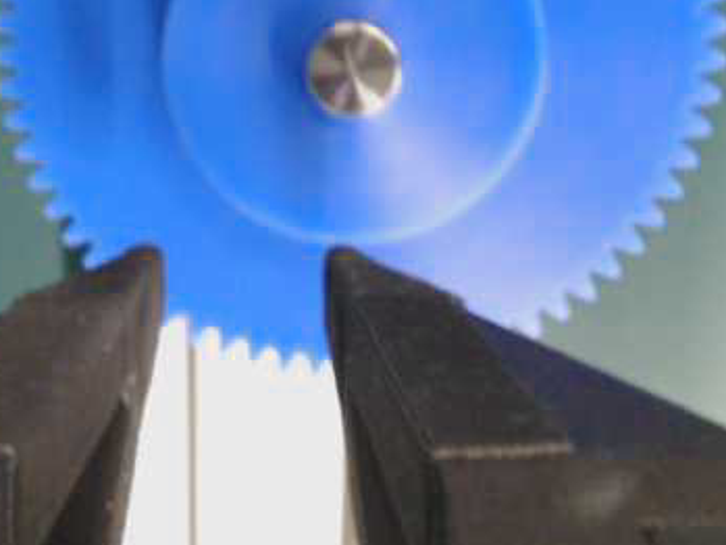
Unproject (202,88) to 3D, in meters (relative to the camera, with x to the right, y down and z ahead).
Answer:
(-0.021, -0.024, 0.172)

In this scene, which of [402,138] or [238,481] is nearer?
[402,138]

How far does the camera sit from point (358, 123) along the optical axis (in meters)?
0.17

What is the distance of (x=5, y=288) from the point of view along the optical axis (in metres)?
0.26

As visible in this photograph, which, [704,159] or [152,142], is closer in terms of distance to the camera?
[152,142]

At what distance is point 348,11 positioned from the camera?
16.8cm

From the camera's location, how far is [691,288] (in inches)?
10.24

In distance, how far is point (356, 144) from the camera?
0.573 feet

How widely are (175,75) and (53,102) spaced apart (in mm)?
23

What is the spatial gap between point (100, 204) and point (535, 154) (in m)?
0.06

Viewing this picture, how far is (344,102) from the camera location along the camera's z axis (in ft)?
0.56

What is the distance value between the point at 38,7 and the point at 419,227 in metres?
0.06

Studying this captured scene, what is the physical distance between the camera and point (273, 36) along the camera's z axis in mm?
169

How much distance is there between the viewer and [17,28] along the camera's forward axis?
17.8 centimetres

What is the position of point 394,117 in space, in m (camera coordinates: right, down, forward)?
(0.004, -0.020, 0.173)

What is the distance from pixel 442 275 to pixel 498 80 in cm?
3.2

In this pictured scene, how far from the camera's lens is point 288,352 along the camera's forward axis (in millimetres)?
200

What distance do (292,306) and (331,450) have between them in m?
0.07

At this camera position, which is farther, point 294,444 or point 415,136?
point 294,444

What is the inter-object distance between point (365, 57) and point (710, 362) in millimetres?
126

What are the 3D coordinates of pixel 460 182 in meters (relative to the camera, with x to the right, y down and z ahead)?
(0.013, -0.012, 0.176)
